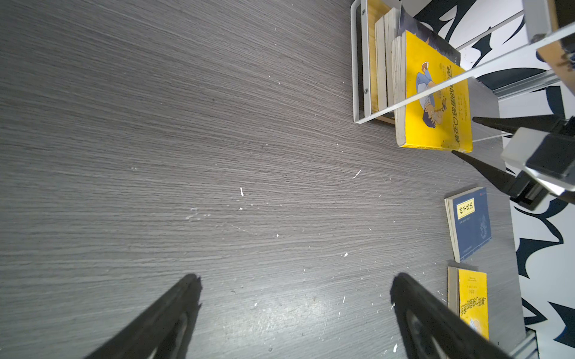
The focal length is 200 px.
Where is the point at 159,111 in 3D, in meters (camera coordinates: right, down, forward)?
(-0.136, -0.057, 0.202)

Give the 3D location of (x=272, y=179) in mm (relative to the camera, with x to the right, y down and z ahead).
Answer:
(-28, 8, 254)

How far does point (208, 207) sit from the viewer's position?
214 mm

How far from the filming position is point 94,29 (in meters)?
0.184

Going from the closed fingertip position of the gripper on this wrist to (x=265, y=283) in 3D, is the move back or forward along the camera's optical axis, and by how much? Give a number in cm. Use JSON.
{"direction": "forward", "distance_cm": 14.1}

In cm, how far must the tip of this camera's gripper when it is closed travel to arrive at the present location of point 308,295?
19.4

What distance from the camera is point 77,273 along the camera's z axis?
16.2 cm

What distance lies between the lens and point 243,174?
0.237 m

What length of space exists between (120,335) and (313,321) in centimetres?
25.4

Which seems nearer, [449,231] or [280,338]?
[280,338]

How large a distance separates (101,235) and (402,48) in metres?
0.401

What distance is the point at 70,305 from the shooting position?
0.158 m

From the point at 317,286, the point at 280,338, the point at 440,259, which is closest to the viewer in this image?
the point at 280,338

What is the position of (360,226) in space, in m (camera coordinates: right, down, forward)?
(0.103, 0.080, 0.318)

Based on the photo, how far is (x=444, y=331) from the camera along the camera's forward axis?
0.208ft

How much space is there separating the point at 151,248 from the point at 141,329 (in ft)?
0.501

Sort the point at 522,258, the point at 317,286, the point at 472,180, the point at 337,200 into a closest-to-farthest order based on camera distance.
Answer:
the point at 317,286
the point at 337,200
the point at 472,180
the point at 522,258

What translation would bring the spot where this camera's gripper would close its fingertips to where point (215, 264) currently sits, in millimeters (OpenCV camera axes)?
(-83, 40, 117)

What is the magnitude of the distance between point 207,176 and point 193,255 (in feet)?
0.249

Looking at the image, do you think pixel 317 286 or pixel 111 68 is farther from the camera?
pixel 317 286

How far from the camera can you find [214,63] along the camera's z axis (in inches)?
9.21

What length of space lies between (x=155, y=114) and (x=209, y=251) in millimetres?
141

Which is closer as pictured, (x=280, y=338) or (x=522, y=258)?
(x=280, y=338)

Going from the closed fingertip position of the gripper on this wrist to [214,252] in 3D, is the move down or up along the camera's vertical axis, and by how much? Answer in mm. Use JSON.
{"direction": "down", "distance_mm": 29}

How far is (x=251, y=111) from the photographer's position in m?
0.250

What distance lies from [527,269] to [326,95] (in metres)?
0.868

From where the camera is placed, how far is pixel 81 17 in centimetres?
18.0
